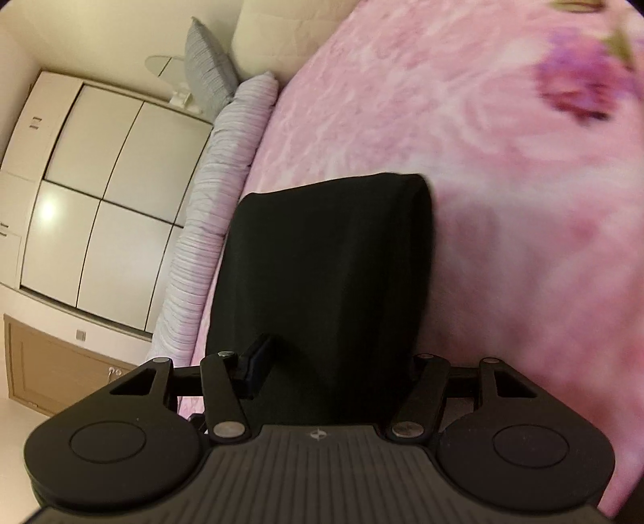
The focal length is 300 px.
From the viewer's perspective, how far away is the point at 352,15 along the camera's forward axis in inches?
17.67

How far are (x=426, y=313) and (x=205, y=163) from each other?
0.983 metres

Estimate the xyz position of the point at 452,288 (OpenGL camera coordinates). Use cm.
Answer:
(5.9, -0.8, -12.5)

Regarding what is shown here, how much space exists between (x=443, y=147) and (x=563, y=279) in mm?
108

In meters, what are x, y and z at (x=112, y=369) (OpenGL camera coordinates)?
(-1.701, -0.800, -1.950)

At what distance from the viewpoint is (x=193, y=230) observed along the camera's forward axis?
882 millimetres

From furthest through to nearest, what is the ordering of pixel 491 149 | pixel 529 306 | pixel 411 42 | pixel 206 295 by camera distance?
pixel 206 295 → pixel 411 42 → pixel 491 149 → pixel 529 306

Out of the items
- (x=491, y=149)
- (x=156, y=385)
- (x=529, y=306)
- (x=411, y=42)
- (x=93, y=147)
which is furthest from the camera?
(x=93, y=147)

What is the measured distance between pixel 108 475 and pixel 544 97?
0.192 m

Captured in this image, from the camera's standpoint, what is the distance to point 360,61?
335 mm

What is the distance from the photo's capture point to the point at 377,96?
0.850 feet

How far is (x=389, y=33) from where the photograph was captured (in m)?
0.272

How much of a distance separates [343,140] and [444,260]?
0.220 meters

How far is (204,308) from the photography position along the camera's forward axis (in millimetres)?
896

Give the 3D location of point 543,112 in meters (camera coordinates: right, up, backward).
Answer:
(0.100, 0.071, -0.093)

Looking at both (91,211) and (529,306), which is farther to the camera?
(91,211)

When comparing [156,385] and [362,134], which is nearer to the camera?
[156,385]

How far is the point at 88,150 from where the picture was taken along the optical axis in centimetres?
164.0

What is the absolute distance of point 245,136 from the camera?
0.865m

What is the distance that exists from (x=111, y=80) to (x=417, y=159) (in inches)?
100.27

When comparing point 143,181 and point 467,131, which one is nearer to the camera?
point 467,131

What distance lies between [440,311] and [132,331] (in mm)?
2495

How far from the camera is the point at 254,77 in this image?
0.834 metres
